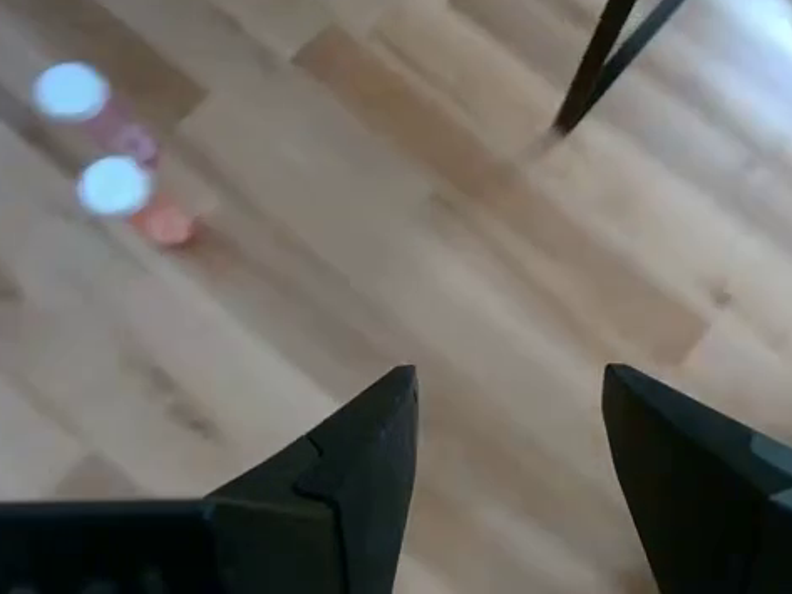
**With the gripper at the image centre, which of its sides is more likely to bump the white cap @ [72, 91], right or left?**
left

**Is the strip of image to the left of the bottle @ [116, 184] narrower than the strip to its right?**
yes

